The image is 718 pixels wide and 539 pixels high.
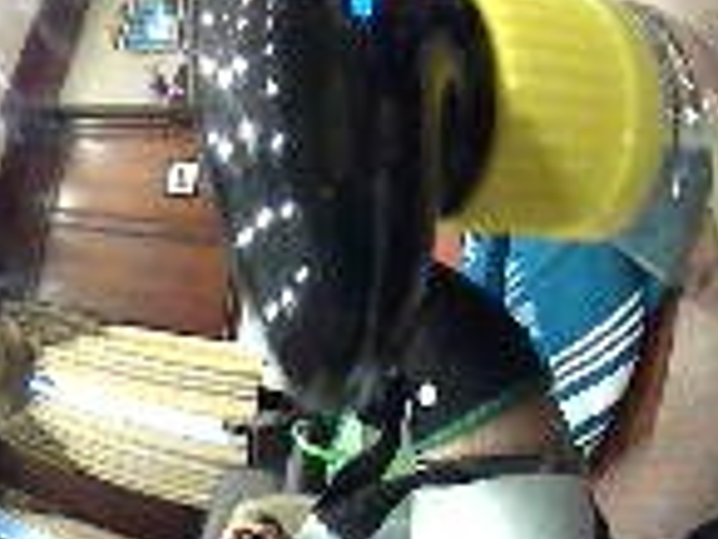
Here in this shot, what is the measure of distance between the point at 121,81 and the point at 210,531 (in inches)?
154.88

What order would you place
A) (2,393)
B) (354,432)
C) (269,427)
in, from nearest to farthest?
(354,432) → (269,427) → (2,393)

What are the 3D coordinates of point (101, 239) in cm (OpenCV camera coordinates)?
(-242.5, -21.0, 314.0)

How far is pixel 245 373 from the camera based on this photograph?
3075mm

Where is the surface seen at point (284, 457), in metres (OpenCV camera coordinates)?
(-0.307, 0.991, 1.969)

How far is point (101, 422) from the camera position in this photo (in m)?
2.90

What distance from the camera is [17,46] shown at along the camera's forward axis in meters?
2.55

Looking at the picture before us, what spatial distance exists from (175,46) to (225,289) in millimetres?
2483

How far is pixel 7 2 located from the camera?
221.5 cm

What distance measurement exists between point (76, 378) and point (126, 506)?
1.38 m

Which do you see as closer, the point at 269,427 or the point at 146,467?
the point at 269,427

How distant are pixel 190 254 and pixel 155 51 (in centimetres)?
216.4

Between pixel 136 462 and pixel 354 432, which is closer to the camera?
pixel 354 432

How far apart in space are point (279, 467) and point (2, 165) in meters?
4.10

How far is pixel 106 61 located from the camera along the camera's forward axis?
3.01 m

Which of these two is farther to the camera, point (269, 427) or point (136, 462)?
point (136, 462)

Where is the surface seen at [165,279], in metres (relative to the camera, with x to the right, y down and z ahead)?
(-1.699, 0.141, 3.218)

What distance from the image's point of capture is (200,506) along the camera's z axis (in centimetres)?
300.2

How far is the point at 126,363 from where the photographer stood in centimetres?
296.1

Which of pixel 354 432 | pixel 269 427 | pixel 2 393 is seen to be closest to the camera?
pixel 354 432

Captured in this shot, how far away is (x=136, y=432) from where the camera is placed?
116.02 inches

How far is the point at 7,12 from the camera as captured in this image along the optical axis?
2256mm

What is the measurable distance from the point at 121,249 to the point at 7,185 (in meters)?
1.75
